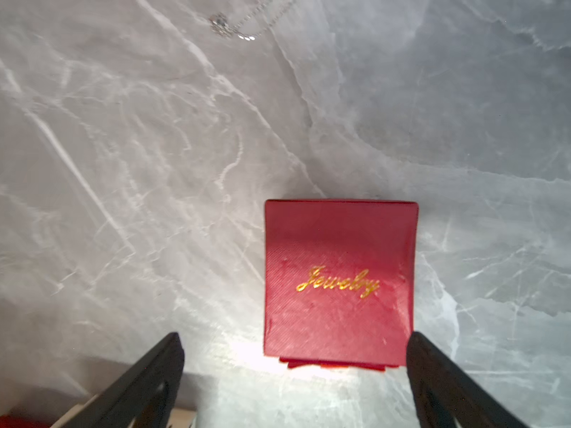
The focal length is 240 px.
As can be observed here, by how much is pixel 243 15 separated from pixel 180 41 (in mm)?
49

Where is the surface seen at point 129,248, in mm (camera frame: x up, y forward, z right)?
(-25, 190, -120)

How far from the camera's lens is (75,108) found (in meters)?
0.19

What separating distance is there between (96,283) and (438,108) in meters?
0.28

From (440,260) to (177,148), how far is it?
201 millimetres

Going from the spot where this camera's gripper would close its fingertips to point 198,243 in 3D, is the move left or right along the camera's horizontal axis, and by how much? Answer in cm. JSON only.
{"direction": "left", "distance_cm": 6.9}

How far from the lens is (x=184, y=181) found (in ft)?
0.59

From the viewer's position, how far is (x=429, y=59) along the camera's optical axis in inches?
6.05

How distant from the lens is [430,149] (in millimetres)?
157

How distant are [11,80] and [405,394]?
37.2 cm

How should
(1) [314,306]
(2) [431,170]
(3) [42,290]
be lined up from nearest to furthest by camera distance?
(1) [314,306]
(2) [431,170]
(3) [42,290]

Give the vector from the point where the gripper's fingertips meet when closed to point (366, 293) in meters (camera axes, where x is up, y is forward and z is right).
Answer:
(0.007, 0.037, 0.041)

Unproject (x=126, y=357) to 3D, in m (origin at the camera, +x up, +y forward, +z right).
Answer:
(-0.105, 0.195, -0.124)

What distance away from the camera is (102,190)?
0.19 meters

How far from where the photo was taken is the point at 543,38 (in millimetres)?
144

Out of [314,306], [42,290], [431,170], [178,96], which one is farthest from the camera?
[42,290]

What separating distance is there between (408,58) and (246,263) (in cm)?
17.3

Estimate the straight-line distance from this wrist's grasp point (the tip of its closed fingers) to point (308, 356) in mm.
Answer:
52

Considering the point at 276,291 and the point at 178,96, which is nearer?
the point at 276,291

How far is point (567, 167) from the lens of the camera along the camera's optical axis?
146 millimetres

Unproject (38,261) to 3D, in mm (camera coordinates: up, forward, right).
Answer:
(-36, 201, -198)

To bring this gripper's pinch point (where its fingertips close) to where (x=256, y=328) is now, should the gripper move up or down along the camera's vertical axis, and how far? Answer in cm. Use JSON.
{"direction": "down", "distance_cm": 3.0}

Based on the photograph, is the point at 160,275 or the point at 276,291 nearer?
the point at 276,291

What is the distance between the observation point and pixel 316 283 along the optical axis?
136 millimetres

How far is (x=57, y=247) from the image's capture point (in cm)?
19.8

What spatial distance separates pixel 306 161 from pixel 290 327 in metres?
0.10

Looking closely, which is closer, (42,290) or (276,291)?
(276,291)
